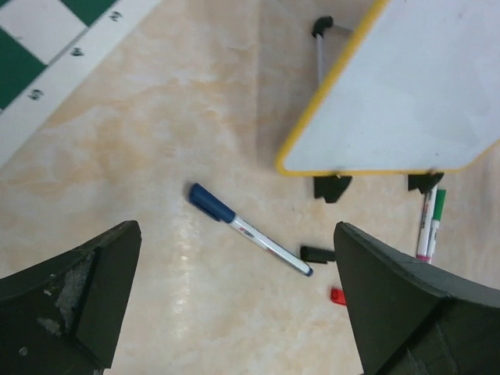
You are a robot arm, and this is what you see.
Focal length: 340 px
Relative to my fingers, the green marker near (432, 234) is on my right.
Relative to my fingers, the whiteboard near (444, 73) is on my right.
Relative to my fingers, the white marker near (202, 198) is on my left.
Measured along the approach axis, the fingertips are short of the whiteboard near (444, 73) by 14.0cm.
The approach-axis offset between the TCP and the green marker near (432, 234) is 13.9cm.
The approach depth from the fingertips to the white marker near (202, 198) is about 7.3cm.
